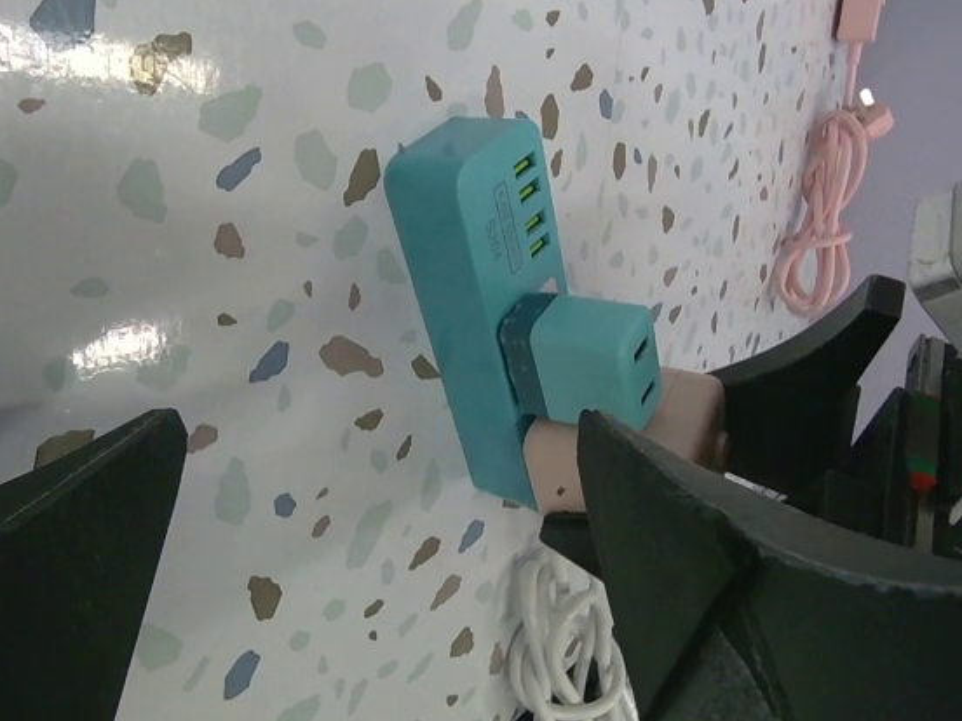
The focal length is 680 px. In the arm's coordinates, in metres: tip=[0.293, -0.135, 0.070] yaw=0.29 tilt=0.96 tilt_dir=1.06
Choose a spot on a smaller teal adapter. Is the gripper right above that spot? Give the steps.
Smaller teal adapter: pixel (581, 352)
Spot straight below the gripper: (220, 359)
Error right in the picture ~ 0.090 m
Error up in the picture ~ -0.004 m
Picture right, in the arm's axes = (cos(yaw), sin(yaw)) = (cos(0.29), sin(0.29)) = (0.958, 0.286)
Picture up, in the arm's axes = (-sin(yaw), cos(yaw)) = (-0.286, 0.958)
Move = error right * picture right + error up * picture up = 0.090 * (0.958, 0.286) + (-0.004) * (-0.286, 0.958) = (0.087, 0.022) m
Goal = tip + move = (0.293, -0.135) + (0.087, 0.022) = (0.380, -0.113) m
Length of the move = sqrt(0.087**2 + 0.022**2) = 0.090 m
Lined up (within 0.02 m)? 0.090 >= 0.02, so no
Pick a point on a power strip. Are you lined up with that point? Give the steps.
Power strip: pixel (467, 190)
Spot straight below the gripper: (220, 359)
Error right in the picture ~ 0.071 m
Error up in the picture ~ 0.046 m
Picture right, in the arm's axes = (cos(yaw), sin(yaw)) = (cos(0.29), sin(0.29)) = (0.958, 0.286)
Picture up, in the arm's axes = (-sin(yaw), cos(yaw)) = (-0.286, 0.958)
Move = error right * picture right + error up * picture up = 0.071 * (0.958, 0.286) + 0.046 * (-0.286, 0.958) = (0.055, 0.064) m
Goal = tip + move = (0.293, -0.135) + (0.055, 0.064) = (0.348, -0.071) m
Length of the move = sqrt(0.055**2 + 0.064**2) = 0.084 m
Lined up (within 0.02 m)? 0.084 >= 0.02, so no
